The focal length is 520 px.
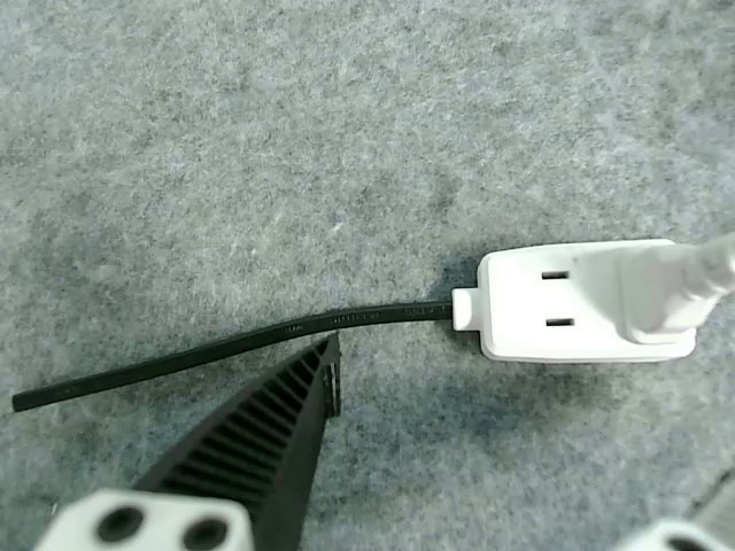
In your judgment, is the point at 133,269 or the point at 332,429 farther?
the point at 133,269

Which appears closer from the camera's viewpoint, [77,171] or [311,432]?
[311,432]

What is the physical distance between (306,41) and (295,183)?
2.08 inches

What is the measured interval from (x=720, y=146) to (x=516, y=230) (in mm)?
62

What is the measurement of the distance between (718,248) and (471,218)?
66 millimetres

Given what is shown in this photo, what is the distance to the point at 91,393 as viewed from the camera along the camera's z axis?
158 millimetres

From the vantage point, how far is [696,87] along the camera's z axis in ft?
0.505

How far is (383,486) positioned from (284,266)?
0.226 feet

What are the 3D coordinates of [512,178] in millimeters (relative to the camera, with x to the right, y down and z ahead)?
(43, -29, 155)

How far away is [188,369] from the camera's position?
0.156m

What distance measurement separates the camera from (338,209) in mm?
161

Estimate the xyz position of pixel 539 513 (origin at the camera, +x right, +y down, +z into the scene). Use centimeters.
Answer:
(4.4, 6.1, 13.3)

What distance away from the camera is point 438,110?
6.47 inches

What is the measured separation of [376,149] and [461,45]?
0.045 meters

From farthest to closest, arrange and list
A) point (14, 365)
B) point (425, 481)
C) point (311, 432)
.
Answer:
point (14, 365) → point (425, 481) → point (311, 432)

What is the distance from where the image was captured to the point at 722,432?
131mm

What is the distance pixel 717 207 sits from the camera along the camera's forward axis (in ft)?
0.474

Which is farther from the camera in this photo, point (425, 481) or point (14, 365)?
point (14, 365)

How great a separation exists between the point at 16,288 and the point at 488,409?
6.10 inches

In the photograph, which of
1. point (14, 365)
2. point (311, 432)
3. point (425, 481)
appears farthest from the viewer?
point (14, 365)

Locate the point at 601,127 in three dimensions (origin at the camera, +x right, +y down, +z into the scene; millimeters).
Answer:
(70, -44, 155)

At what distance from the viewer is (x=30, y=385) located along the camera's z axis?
6.40 inches

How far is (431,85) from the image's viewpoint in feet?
0.548
